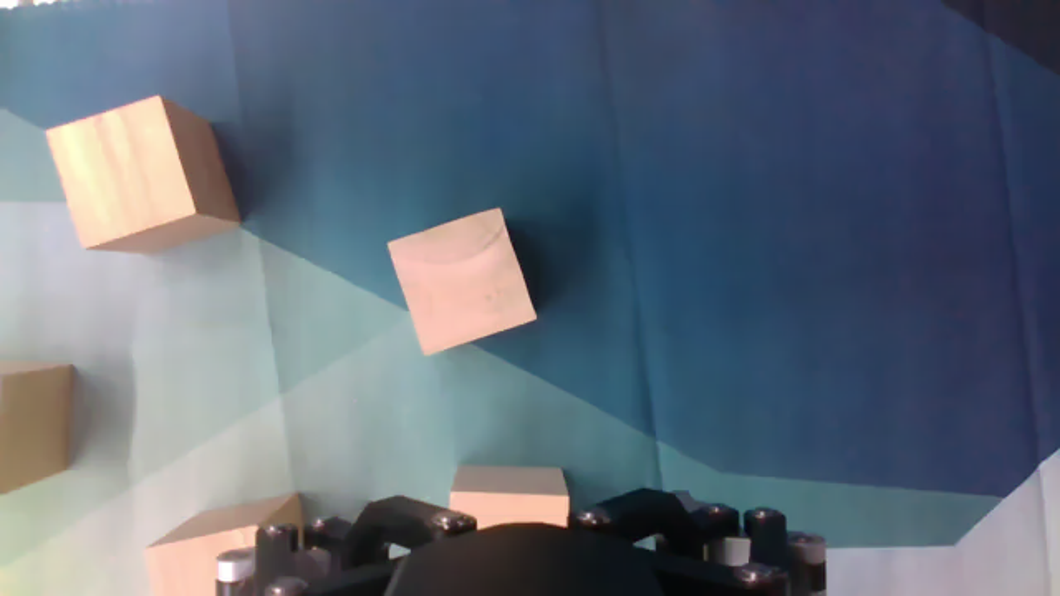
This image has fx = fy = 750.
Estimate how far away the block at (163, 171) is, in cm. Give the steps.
Physical size ≈ 7.8 cm
Edge pixels: (68, 202), (218, 154)
Size in pixels = √((218 - 68)² + (202 - 154)²) = 157 px
Distance = focal length · physical size / size in pixels = 750 · 7.8 / 157 = 37.3 cm
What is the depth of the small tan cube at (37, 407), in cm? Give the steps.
Physical size ≈ 6.2 cm
Edge pixels: (37, 363), (37, 480)
Size in pixels = 480 - 363 = 117 px
Distance = focal length · physical size / size in pixels = 750 · 6.2 / 117 = 39.7 cm
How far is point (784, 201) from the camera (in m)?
0.430
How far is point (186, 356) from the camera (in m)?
0.423
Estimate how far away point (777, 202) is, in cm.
43.0
